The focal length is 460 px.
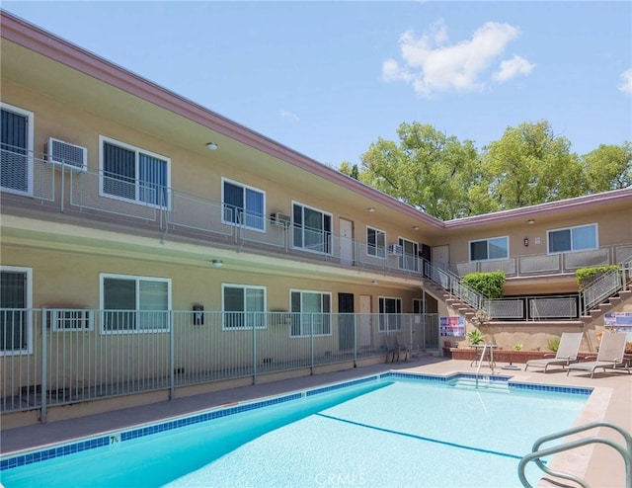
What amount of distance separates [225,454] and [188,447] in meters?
0.74

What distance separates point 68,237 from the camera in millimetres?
9109

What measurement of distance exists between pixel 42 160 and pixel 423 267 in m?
19.4

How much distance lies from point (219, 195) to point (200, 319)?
12.2 ft

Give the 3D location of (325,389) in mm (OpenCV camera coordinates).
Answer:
(250, 3881, 12367)

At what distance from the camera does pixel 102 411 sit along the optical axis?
9203 millimetres

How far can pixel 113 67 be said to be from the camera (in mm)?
9180

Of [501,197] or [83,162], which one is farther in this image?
[501,197]

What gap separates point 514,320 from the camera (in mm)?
19734

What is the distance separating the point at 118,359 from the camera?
10617 mm

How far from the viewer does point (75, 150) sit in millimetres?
10000

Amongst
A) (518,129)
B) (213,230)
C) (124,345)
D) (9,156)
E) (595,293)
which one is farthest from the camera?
(518,129)

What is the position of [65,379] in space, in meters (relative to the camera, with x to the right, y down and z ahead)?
(-5.39, 2.92, 9.98)

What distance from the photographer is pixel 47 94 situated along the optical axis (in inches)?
385

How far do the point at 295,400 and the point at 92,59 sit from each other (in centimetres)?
860

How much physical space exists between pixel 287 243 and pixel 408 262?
30.6 feet

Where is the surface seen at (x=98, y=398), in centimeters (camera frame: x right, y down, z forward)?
(-430, 305, 916)

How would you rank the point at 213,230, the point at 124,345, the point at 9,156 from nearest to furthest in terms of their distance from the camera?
the point at 9,156 < the point at 124,345 < the point at 213,230

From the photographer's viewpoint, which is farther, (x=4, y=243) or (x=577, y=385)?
(x=577, y=385)

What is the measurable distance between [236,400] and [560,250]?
17.4m

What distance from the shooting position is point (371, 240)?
71.2 feet

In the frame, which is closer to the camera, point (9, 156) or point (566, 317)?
point (9, 156)

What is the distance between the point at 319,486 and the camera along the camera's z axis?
6.44 meters
